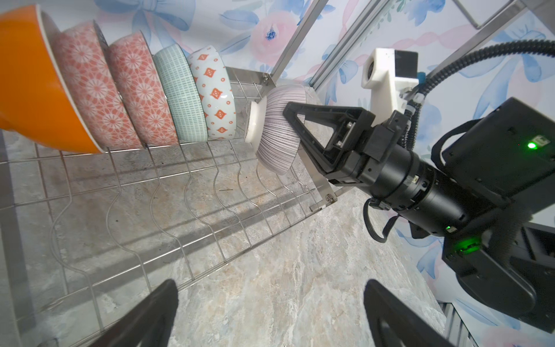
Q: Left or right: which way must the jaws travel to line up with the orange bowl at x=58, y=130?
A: left
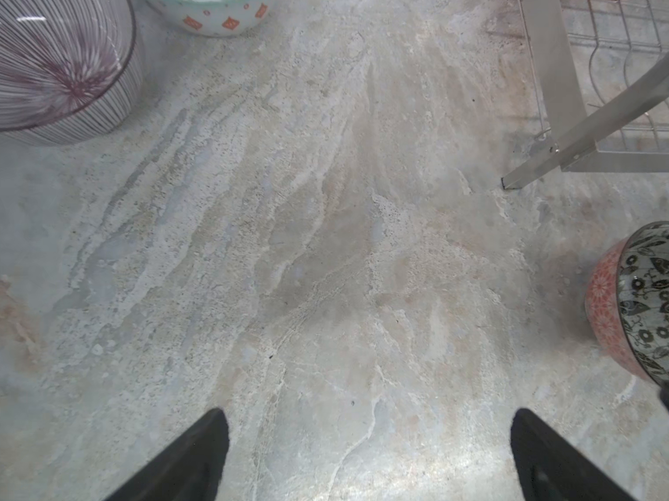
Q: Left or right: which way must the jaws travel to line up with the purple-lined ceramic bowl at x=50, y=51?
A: left
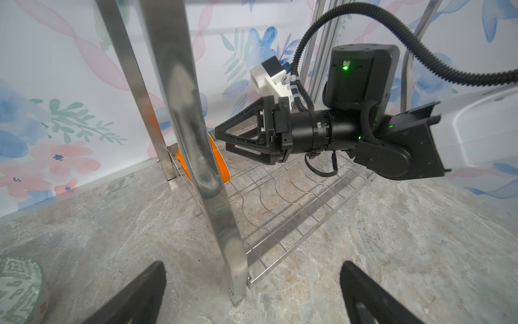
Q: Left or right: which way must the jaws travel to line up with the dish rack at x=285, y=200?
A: right
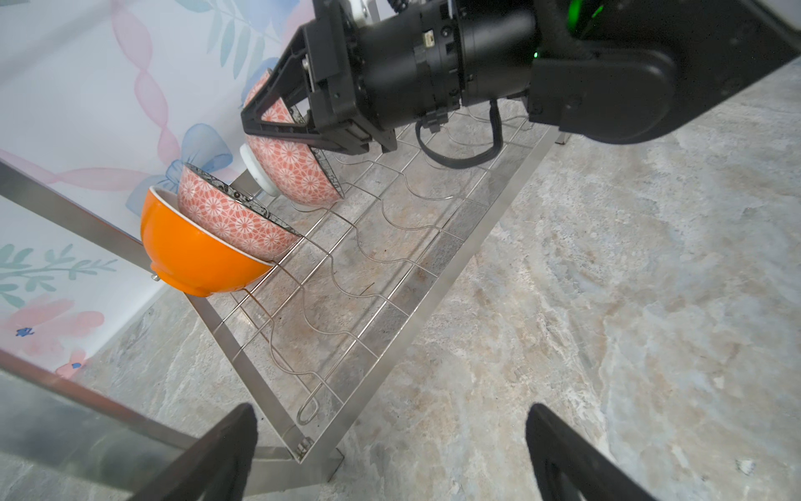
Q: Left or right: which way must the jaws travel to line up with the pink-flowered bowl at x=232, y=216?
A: left
